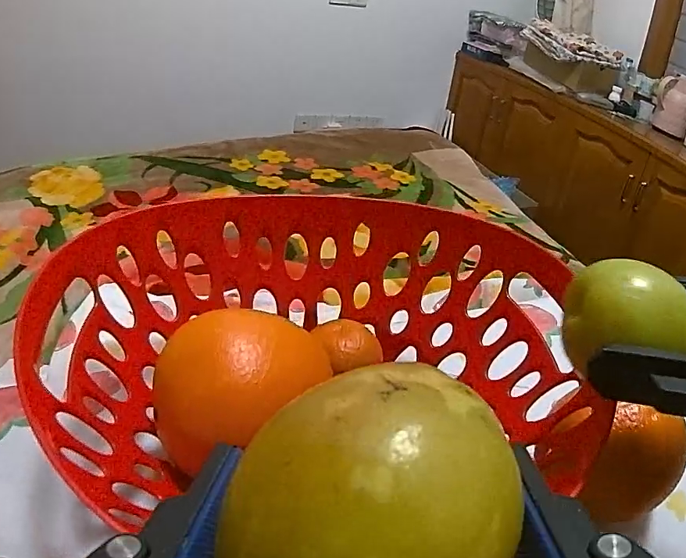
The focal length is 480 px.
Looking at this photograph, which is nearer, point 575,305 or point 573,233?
point 575,305

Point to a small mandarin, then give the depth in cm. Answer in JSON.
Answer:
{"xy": [351, 347], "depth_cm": 26.1}

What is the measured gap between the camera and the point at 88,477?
0.12 metres

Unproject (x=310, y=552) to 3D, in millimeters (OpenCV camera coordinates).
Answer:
(-6, 44, 69)

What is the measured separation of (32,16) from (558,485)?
6.697 ft

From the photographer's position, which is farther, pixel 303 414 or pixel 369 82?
pixel 369 82

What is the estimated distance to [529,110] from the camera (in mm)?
1745

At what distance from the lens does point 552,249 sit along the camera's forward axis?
106.9 cm

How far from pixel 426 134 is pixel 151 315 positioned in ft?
4.54

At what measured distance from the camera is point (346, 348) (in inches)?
10.21

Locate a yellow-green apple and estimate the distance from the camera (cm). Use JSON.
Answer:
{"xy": [370, 519], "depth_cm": 6.9}

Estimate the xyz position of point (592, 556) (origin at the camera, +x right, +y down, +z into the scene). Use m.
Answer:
(0.044, 0.048, 0.066)

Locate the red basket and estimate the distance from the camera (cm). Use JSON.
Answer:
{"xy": [237, 222], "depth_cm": 27.9}

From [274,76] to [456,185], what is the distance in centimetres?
106.9

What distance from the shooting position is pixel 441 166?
1348mm

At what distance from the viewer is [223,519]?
0.09 meters

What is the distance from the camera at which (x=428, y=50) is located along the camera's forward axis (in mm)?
2065

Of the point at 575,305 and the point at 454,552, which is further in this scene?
the point at 575,305

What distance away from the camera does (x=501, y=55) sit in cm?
187.1

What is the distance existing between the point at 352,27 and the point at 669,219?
146.5 cm
